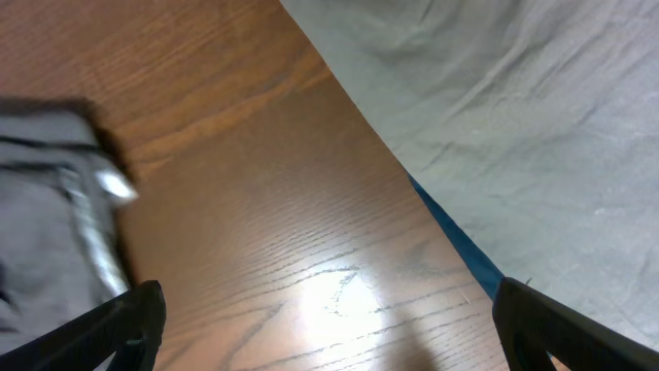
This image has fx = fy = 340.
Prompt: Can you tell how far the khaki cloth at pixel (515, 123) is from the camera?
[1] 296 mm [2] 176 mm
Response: 1

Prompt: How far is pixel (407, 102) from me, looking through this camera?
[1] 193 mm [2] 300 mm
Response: 2

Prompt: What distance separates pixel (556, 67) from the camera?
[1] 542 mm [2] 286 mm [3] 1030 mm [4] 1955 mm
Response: 2

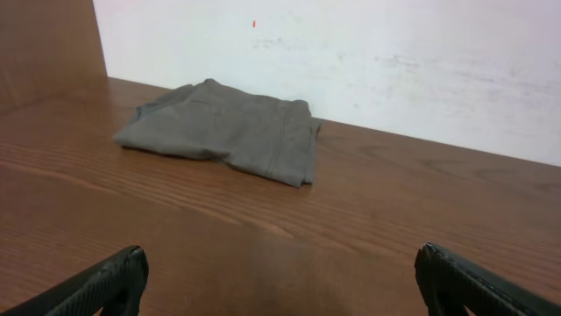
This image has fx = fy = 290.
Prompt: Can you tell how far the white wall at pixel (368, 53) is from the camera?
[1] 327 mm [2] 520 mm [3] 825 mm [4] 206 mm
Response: 2

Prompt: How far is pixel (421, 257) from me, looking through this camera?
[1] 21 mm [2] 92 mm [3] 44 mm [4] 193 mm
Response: 2

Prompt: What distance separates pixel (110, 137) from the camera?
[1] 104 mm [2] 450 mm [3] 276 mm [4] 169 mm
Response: 2

